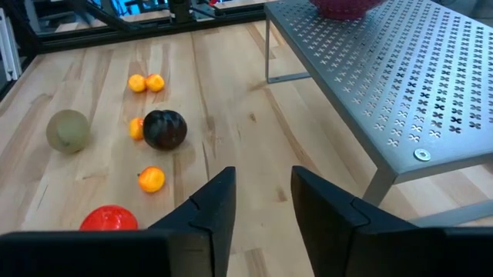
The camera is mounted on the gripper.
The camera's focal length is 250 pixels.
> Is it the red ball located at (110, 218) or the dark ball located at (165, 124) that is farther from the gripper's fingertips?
dark ball
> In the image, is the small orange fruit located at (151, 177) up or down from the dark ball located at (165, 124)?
down
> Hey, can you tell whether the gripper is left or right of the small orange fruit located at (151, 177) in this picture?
right
